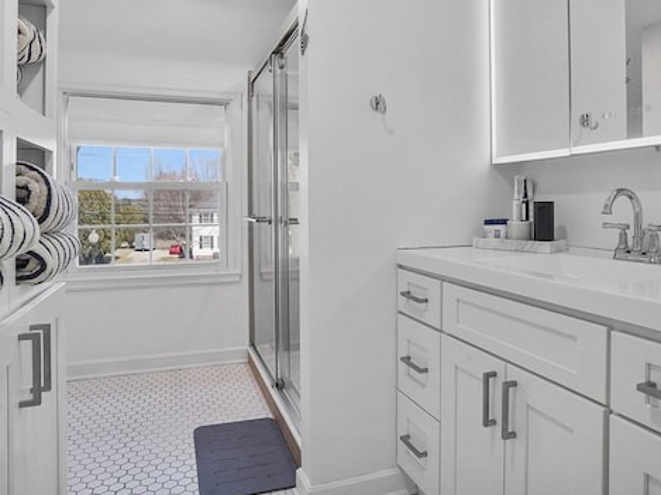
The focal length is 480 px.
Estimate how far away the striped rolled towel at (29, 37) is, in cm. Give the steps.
Endpoints: (21, 15), (21, 66)
Actual size ≈ 14.2 cm
Apparent size = 66 − 15 = 51 px
Depth = focal length × actual size ÷ apparent size = 480 × 14.2 ÷ 51 = 133.6 cm
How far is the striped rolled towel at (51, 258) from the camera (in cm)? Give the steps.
Endpoints: (18, 284), (74, 235)
Actual size ≈ 18.4 cm
Apparent size = √((74 − 18)² + (284 − 235)²) = 74 px
Depth = focal length × actual size ÷ apparent size = 480 × 18.4 ÷ 74 = 119.4 cm
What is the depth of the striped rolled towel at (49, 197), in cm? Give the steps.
Endpoints: (16, 162), (68, 227)
Actual size ≈ 21.4 cm
Apparent size = √((68 − 16)² + (227 − 162)²) = 83 px
Depth = focal length × actual size ÷ apparent size = 480 × 21.4 ÷ 83 = 123.8 cm
